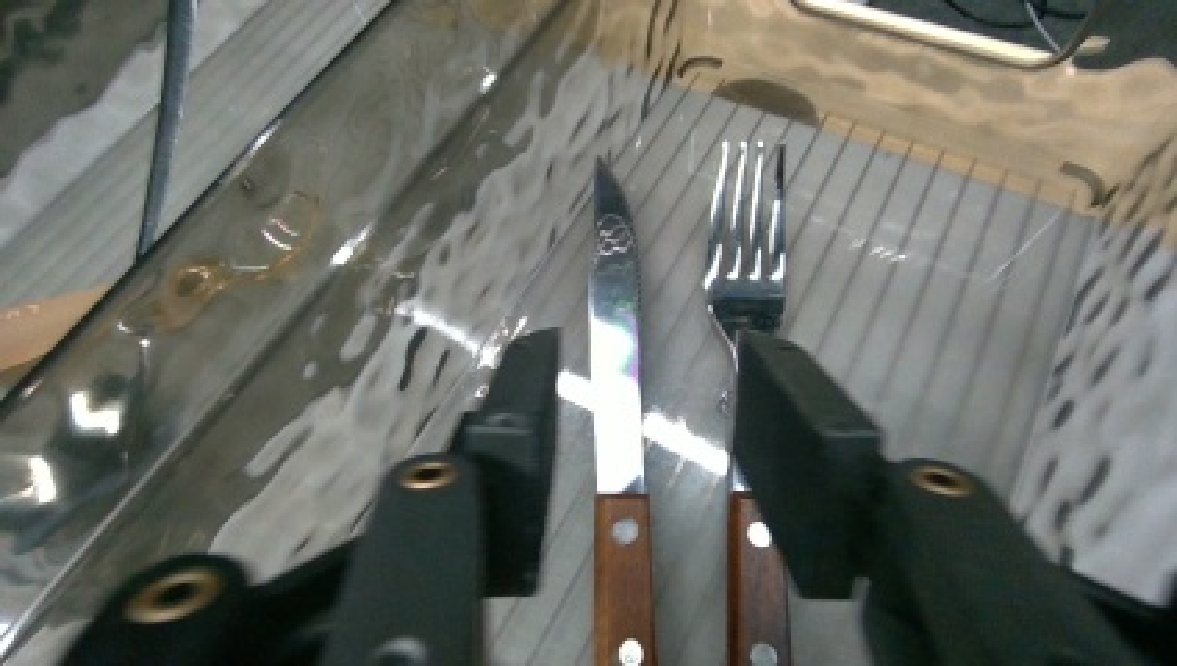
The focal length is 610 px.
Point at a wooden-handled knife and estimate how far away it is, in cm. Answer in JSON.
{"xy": [620, 320], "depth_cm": 18.0}
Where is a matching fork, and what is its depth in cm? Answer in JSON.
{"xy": [748, 251], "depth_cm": 19.4}
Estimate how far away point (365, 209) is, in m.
0.17
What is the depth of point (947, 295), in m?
0.18
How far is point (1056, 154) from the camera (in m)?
0.19
